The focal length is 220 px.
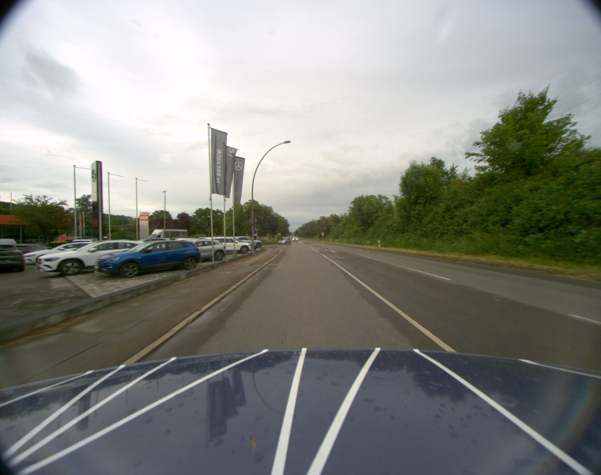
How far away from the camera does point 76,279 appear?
395 inches

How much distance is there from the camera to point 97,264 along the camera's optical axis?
9.43 meters

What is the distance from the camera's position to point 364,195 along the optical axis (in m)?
38.8

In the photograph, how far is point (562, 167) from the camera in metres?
10.7

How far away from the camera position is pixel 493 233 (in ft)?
42.7

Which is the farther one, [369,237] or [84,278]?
[369,237]

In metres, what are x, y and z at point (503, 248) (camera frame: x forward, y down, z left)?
(11.07, 0.59, -10.53)

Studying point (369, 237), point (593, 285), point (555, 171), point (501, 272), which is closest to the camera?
point (593, 285)

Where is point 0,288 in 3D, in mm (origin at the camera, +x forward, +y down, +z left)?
(8601, 1951, 11542)

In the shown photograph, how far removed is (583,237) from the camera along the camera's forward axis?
7295 mm

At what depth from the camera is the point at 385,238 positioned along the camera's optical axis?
2907 cm

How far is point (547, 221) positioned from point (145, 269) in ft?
61.0

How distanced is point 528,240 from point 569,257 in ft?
4.44

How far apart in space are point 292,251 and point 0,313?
2100 centimetres

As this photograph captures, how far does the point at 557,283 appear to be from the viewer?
6.27 m

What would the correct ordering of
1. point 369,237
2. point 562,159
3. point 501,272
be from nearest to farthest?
point 501,272 < point 562,159 < point 369,237

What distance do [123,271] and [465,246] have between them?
18697mm

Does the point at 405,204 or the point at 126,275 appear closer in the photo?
the point at 126,275

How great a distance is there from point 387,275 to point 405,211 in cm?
1819

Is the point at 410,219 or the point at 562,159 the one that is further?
the point at 410,219

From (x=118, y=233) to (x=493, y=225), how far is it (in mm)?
64920

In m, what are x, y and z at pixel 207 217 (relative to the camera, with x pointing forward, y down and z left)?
(68.29, -6.23, 28.85)

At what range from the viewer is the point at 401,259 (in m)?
13.2
